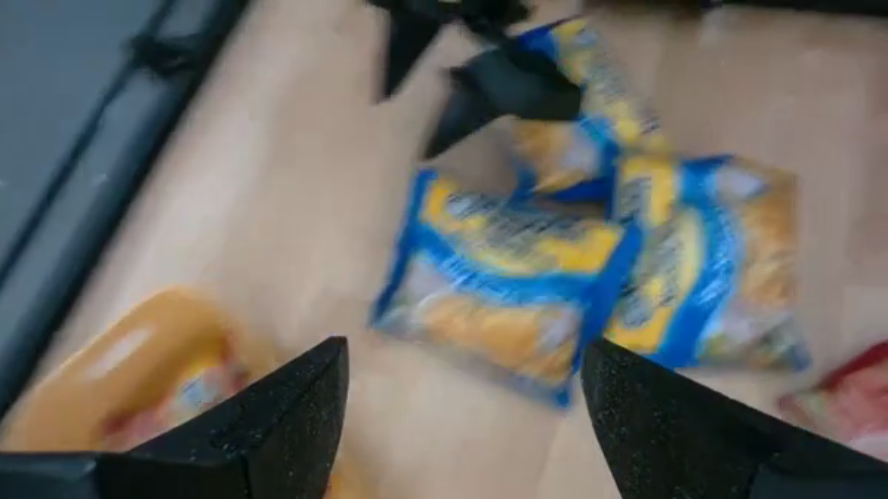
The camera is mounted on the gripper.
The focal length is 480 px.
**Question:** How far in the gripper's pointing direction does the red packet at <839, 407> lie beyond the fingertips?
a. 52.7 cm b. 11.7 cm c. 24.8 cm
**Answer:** b. 11.7 cm

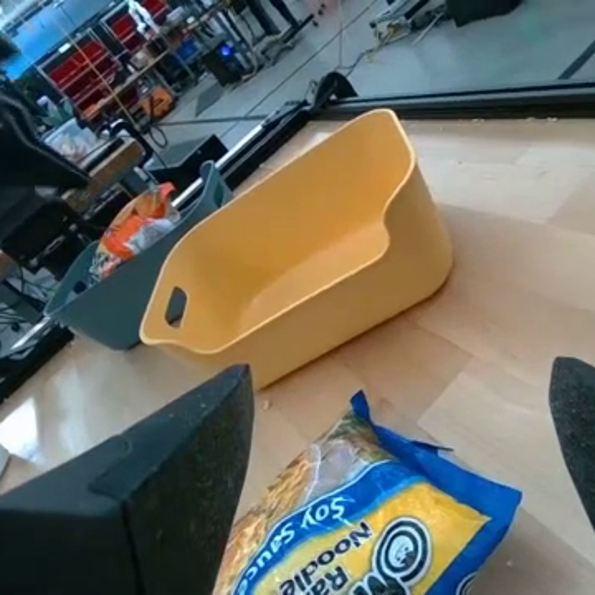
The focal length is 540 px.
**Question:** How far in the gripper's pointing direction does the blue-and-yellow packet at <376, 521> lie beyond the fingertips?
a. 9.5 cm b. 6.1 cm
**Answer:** b. 6.1 cm

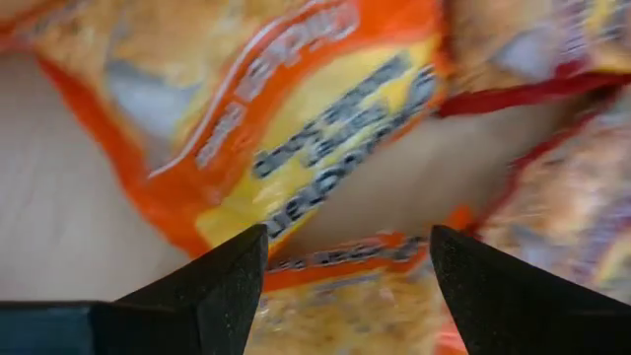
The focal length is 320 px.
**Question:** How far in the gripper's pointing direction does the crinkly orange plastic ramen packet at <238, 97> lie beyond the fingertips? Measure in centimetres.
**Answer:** 0.7 cm

